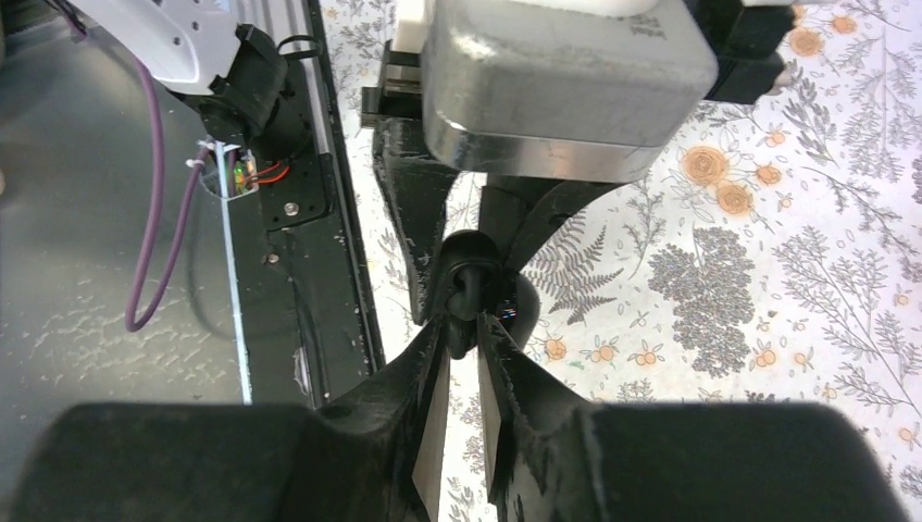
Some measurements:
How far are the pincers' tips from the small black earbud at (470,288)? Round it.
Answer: 3 cm
